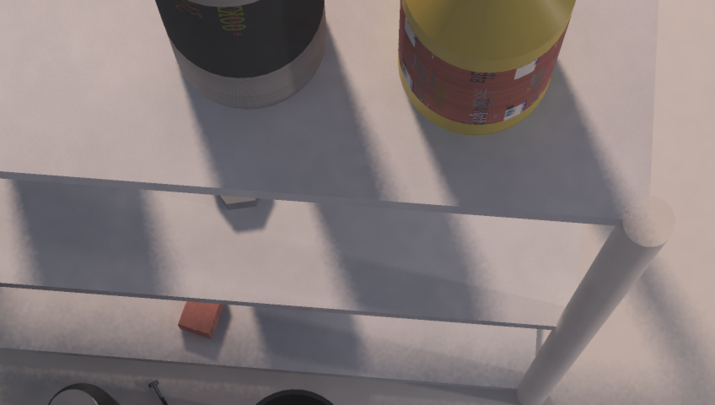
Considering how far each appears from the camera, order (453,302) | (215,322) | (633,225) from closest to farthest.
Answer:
(633,225) → (453,302) → (215,322)

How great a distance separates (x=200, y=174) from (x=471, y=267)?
27.3cm

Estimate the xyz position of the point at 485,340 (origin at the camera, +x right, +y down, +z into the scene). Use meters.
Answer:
(0.084, 0.090, 1.150)

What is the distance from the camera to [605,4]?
2.241 feet

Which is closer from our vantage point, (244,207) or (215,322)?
(244,207)

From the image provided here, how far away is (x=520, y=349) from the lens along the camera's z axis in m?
1.148

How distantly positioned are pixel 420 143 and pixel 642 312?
0.530m

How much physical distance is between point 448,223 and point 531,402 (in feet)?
0.815

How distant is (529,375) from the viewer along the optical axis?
105.9 centimetres

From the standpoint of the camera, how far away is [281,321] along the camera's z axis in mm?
1154

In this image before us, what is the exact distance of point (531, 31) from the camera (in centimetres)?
57.7

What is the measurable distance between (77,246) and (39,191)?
0.037 m

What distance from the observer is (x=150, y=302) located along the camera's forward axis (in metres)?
1.158

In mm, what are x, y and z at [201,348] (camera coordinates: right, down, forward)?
(-102, 96, 1150)

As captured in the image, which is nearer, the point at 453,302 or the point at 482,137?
the point at 482,137

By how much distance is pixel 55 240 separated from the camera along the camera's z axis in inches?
36.05

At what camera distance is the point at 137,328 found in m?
1.154
